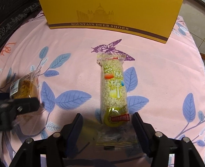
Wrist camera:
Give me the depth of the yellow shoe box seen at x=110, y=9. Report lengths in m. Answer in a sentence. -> The distance from the camera to the yellow shoe box seen at x=110, y=9 is 0.161 m.
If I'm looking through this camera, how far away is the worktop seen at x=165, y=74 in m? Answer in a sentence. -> In camera coordinates, the worktop seen at x=165, y=74 has a depth of 0.148 m.
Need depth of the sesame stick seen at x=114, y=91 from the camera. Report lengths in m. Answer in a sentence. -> The camera sees the sesame stick seen at x=114, y=91 at a depth of 0.112 m.
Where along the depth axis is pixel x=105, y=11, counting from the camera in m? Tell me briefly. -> Pixel x=105, y=11 has a depth from the camera of 0.170 m.
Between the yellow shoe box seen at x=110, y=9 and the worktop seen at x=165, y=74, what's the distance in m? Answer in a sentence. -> Measured point to point, the yellow shoe box seen at x=110, y=9 and the worktop seen at x=165, y=74 are 0.161 m apart.
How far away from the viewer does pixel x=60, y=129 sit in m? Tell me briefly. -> The camera is separated from pixel x=60, y=129 by 0.116 m.
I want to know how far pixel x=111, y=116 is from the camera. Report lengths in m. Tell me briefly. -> From the lens, pixel x=111, y=116 is about 0.102 m away.
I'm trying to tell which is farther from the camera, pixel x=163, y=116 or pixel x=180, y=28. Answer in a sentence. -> Looking at pixel x=163, y=116 and pixel x=180, y=28, the one further back is pixel x=180, y=28.
